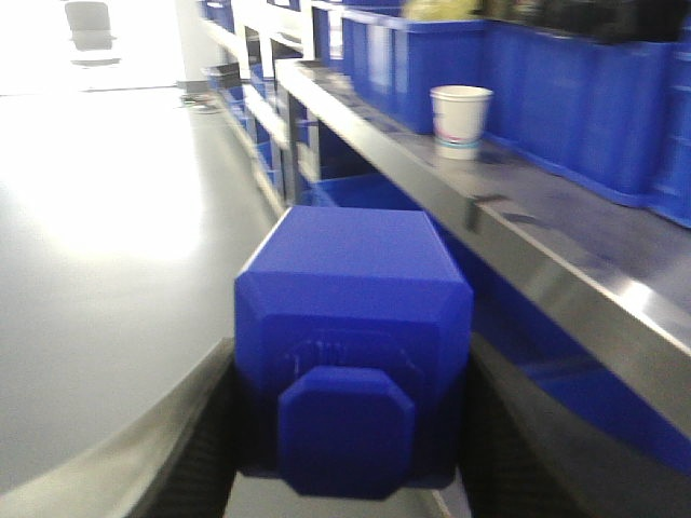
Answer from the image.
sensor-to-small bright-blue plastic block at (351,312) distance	4.1 inches
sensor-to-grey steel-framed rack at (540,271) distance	19.7 inches
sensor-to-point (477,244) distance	23.6 inches
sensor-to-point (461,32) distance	33.2 inches
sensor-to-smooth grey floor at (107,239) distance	100.4 inches
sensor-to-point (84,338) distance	73.3 inches
